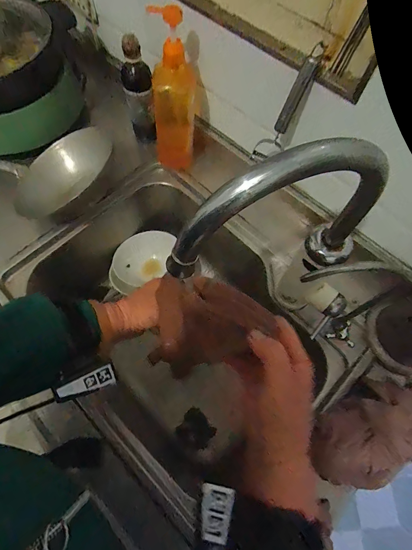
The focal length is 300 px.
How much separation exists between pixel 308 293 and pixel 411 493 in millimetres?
1560

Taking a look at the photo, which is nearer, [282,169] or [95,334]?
[282,169]

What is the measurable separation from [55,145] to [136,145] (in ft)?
0.560

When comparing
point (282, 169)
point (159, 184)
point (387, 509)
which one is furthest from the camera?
point (387, 509)

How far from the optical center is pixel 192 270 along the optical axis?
276 millimetres

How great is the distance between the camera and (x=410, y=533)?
1376mm

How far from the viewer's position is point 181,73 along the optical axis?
52.2 centimetres

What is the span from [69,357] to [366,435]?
410mm

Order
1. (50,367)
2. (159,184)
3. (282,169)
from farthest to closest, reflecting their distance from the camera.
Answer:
(159,184) > (50,367) > (282,169)

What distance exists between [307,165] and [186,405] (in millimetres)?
628

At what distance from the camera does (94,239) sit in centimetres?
72.2

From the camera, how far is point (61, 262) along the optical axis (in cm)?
70.6

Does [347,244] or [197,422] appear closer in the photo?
[347,244]

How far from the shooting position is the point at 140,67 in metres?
0.568

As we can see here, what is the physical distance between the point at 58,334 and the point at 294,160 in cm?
31.1

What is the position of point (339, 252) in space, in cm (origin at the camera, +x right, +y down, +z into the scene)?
(16.4, -2.8, 37.1)

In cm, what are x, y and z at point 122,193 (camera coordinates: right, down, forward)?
(-18.5, -18.1, 66.8)

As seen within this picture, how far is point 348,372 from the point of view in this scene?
0.509 m

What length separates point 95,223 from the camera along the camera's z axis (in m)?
0.696

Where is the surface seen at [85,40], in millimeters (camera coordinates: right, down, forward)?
(-317, -614, 786)

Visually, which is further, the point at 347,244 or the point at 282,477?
the point at 347,244

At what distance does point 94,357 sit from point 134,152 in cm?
49.4

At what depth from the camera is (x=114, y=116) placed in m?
0.656
